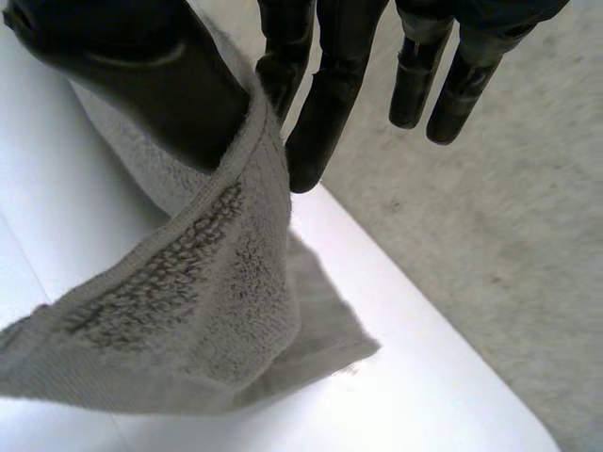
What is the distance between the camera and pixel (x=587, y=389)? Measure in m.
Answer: Close to 0.541 m.
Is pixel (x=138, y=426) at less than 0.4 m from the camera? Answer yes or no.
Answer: Yes.
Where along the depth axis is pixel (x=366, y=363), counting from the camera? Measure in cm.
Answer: The depth is 41.7 cm.
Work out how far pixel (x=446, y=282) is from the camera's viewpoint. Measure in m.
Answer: 0.631 m or so.
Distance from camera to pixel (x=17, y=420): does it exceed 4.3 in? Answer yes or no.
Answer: Yes.
